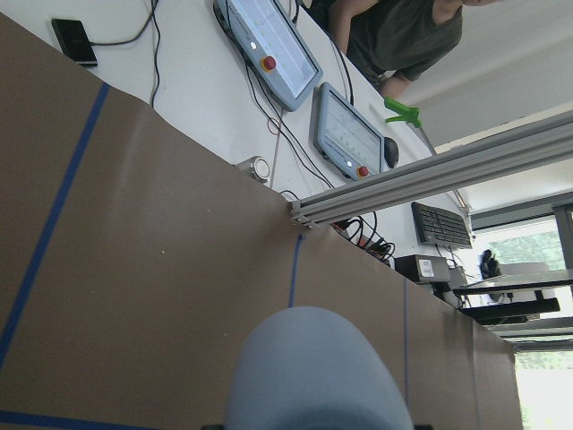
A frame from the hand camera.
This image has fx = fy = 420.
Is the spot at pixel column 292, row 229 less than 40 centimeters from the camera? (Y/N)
N
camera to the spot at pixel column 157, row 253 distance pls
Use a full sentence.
Measured from the camera, the spot at pixel column 157, row 253 is 55.4 centimeters away.
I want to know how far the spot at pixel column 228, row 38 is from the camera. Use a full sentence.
The spot at pixel column 228, row 38 lies at roughly 91.7 centimeters from the camera.
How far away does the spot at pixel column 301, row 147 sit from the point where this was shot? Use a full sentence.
Judging by eye, the spot at pixel column 301, row 147 is 103.1 centimeters from the camera.
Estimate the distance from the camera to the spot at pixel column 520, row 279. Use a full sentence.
The spot at pixel column 520, row 279 has a depth from the camera of 116.2 centimeters.
